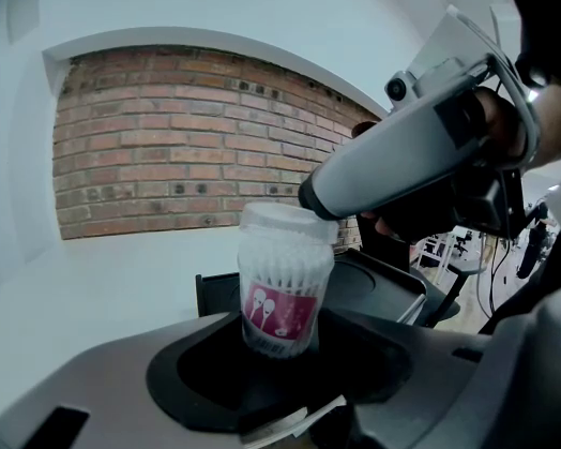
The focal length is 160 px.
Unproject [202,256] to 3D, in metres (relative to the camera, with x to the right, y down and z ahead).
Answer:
(-0.188, 0.077, 0.364)

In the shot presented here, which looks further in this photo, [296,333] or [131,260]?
[131,260]

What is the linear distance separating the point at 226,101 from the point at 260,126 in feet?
0.53

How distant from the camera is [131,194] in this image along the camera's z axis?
42.4 cm

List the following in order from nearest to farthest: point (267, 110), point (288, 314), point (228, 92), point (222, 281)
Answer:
point (288, 314)
point (222, 281)
point (228, 92)
point (267, 110)

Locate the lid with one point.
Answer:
[285, 218]

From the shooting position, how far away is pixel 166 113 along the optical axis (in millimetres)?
417

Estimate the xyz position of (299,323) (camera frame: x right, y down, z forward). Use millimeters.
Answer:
(10, 51, 75)

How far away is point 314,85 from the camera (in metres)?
0.64

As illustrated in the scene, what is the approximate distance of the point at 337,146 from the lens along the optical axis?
0.79 meters

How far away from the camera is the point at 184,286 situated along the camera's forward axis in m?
0.25

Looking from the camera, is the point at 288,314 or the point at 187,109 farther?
the point at 187,109

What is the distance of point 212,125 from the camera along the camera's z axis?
1.652ft

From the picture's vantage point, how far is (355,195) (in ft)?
0.18

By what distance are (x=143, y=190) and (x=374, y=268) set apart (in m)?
0.66

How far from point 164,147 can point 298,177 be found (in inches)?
21.40

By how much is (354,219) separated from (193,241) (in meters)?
0.91

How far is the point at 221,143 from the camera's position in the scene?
1.752 ft
